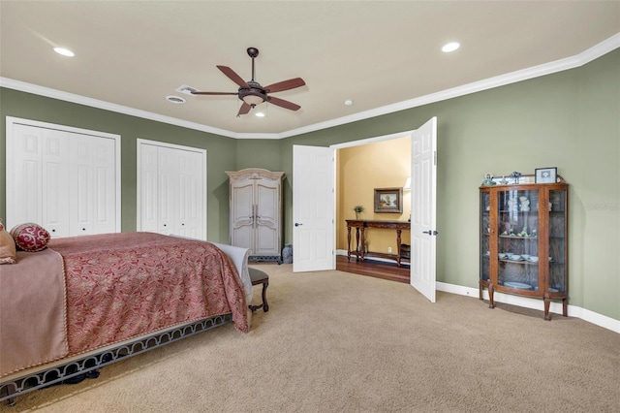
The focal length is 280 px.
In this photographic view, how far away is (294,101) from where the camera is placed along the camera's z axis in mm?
4180

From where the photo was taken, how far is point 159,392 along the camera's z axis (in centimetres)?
176

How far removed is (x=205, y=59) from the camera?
117 inches

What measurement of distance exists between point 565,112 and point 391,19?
230 centimetres

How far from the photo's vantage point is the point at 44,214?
3.77 meters

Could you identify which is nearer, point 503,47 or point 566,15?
point 566,15

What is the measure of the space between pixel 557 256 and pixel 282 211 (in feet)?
14.4

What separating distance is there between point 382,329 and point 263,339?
44.3 inches

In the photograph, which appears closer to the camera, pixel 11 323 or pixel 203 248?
pixel 11 323

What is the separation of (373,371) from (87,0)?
139 inches

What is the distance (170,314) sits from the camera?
215 cm

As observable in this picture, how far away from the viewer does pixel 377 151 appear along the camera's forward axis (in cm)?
627

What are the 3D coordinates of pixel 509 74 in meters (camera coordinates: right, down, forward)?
(2.38, -1.58, 3.30)

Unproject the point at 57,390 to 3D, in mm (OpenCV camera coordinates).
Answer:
(-1614, 1174, 1766)

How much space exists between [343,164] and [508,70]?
13.0 ft

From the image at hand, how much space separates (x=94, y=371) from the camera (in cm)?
193

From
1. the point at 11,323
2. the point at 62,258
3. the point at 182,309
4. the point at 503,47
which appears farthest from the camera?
the point at 503,47

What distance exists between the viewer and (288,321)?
2832 mm

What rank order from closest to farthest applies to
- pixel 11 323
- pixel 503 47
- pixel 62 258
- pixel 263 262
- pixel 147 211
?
pixel 11 323, pixel 62 258, pixel 503 47, pixel 147 211, pixel 263 262

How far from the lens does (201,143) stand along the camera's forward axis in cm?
558

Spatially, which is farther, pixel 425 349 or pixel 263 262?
pixel 263 262

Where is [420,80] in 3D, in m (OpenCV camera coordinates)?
(1.41, -1.60, 3.52)

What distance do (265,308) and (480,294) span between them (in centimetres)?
264
